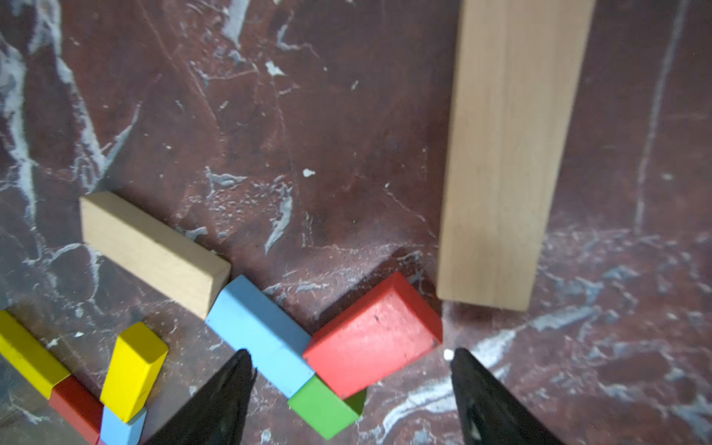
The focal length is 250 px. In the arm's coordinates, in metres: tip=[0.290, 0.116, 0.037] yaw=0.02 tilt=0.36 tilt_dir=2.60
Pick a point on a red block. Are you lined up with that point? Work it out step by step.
Red block: at (386, 331)
Spot straight below the gripper: (361, 335)
Offset right in the image ≈ 0.010 m
Offset up in the image ≈ 0.005 m
Image right, in the arm's axes = (cos(yaw), sin(yaw)) = (cos(0.02), sin(0.02)) = (1.000, 0.020)
Image up, in the arm's axes = (-sin(yaw), cos(yaw)) = (-0.020, 1.000)
Move = offset right × image right + offset up × image up = 0.010 × (1.000, 0.020) + 0.005 × (-0.020, 1.000) = (0.010, 0.005) m
Target = tip + move = (0.290, 0.116) + (0.010, 0.005) = (0.300, 0.121) m
Length of the move = √(0.010² + 0.005²) = 0.011 m
Lined up (within 0.02 m)? 0.011 < 0.02, so yes
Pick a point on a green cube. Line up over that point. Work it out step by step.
Green cube: at (330, 413)
Spot straight below the gripper: (361, 335)
Offset right in the image ≈ -0.016 m
Offset up in the image ≈ -0.050 m
Image right, in the arm's axes = (cos(yaw), sin(yaw)) = (cos(0.02), sin(0.02)) = (1.000, 0.020)
Image up, in the arm's axes = (-sin(yaw), cos(yaw)) = (-0.020, 1.000)
Move = offset right × image right + offset up × image up = -0.016 × (1.000, 0.020) + (-0.050) × (-0.020, 1.000) = (-0.015, -0.050) m
Target = tip + move = (0.290, 0.116) + (-0.015, -0.050) = (0.275, 0.066) m
Length of the move = √((-0.015)² + (-0.050)²) = 0.052 m
Lined up already (within 0.02 m)? 0.052 ≥ 0.02, so no
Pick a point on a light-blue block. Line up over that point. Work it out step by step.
Light-blue block: at (246, 319)
Spot straight below the gripper: (361, 335)
Offset right in the image ≈ -0.060 m
Offset up in the image ≈ -0.006 m, ignoring height (the point only appears above the landing spot because of the viewpoint)
Image right, in the arm's axes = (cos(yaw), sin(yaw)) = (cos(0.02), sin(0.02)) = (1.000, 0.020)
Image up, in the arm's axes = (-sin(yaw), cos(yaw)) = (-0.020, 1.000)
Move = offset right × image right + offset up × image up = -0.060 × (1.000, 0.020) + (-0.006) × (-0.020, 1.000) = (-0.060, -0.007) m
Target = tip + move = (0.290, 0.116) + (-0.060, -0.007) = (0.230, 0.109) m
Length of the move = √((-0.060)² + (-0.007)²) = 0.060 m
Lined up already (within 0.02 m)? 0.060 ≥ 0.02, so no
